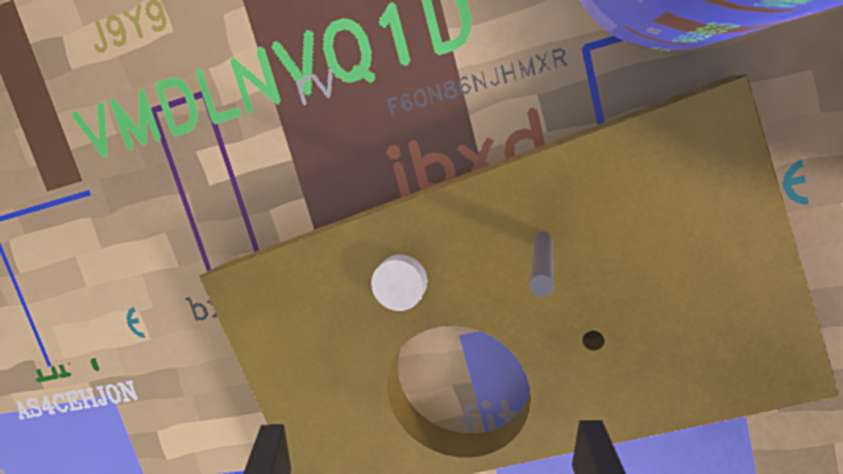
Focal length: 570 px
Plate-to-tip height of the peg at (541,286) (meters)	0.05
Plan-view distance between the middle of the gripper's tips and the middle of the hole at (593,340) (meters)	0.04
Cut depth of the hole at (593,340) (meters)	0.01
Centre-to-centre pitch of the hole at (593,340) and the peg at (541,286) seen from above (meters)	0.04
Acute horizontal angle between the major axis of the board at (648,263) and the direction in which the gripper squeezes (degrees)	21
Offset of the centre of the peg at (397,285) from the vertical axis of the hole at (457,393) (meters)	0.05
